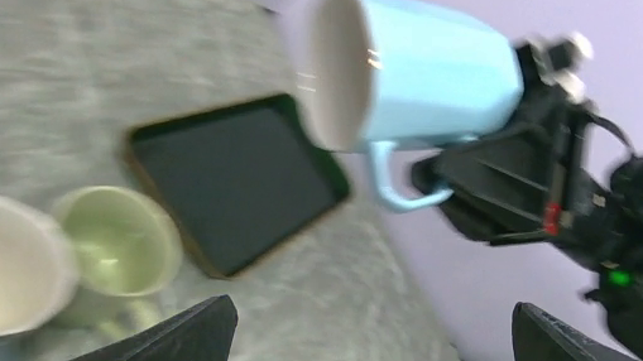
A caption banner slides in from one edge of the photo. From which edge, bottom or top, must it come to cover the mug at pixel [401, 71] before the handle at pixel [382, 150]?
top
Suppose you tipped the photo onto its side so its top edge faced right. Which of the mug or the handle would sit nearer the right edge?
the mug
